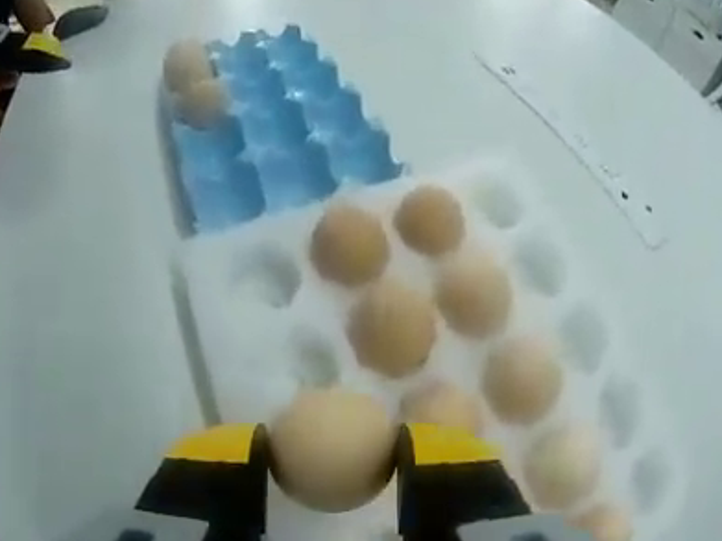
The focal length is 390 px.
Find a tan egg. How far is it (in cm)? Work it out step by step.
Position in the image: (390, 322)
Edge pixels: (352, 308), (431, 348)
Apparent size = √((431 - 352)² + (348 - 308)²) = 89 px
Real size ≈ 4.4 cm
Distance from the camera = focal length × real size / apparent size = 390 × 4.4 / 89 = 19.3 cm
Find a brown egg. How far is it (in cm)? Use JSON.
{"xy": [333, 442], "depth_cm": 9.3}
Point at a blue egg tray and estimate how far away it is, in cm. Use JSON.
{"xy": [296, 139], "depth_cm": 27.2}
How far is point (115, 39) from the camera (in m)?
0.43
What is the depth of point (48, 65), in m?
0.22
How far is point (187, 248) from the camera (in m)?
0.21
